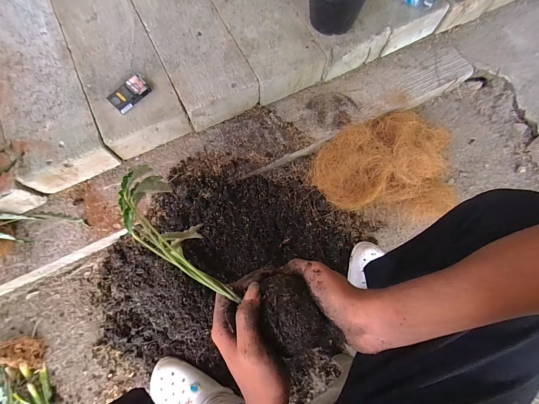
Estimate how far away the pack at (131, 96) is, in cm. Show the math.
Edge pixels: (114, 107), (144, 80)
Actual span ≈ 9.9 cm
Span in pixels = √((144 - 114)² + (107 - 80)²) = 40 px
Focal length ≈ 270 px
Depth = focal length · actual span / span in pixels = 270 · 9.9 / 40 = 66.8 cm
